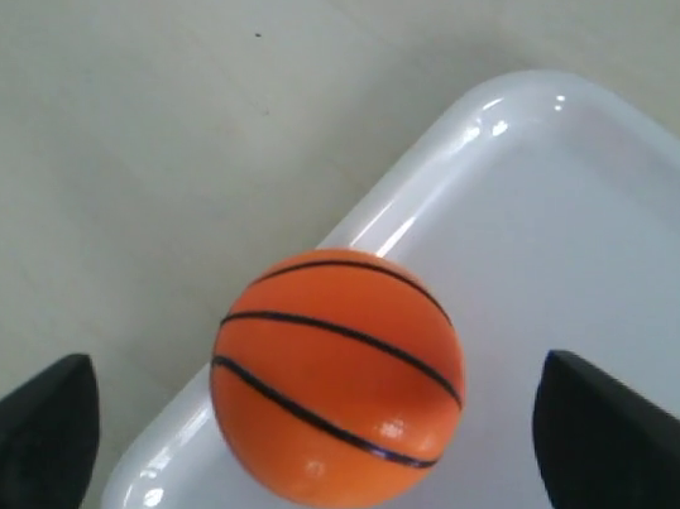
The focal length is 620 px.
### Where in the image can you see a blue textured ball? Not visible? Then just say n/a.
n/a

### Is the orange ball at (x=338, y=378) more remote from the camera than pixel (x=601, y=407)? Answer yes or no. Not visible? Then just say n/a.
yes

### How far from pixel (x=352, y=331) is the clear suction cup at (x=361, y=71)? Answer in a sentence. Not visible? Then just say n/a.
n/a

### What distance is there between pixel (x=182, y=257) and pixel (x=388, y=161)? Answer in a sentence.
It's about 7.3 cm.

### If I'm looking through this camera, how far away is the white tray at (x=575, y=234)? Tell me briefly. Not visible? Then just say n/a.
Estimated at 19.1 cm.

